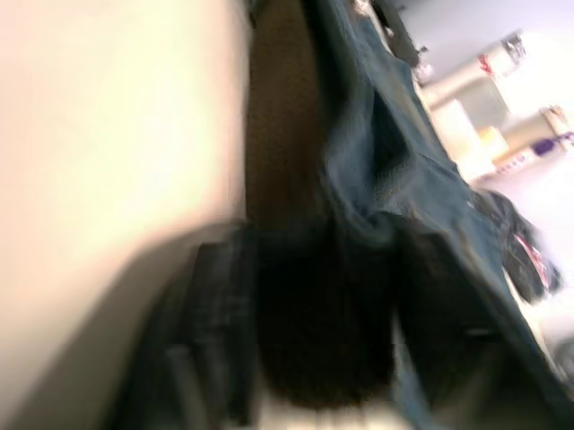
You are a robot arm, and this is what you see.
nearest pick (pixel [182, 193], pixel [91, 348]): pixel [91, 348]
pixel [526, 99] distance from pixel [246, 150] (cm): 87.8
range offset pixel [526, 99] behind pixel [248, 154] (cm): 64.5
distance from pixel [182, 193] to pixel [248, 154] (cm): 3.2
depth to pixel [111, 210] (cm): 7.7
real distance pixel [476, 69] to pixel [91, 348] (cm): 95.4
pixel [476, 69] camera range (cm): 80.6
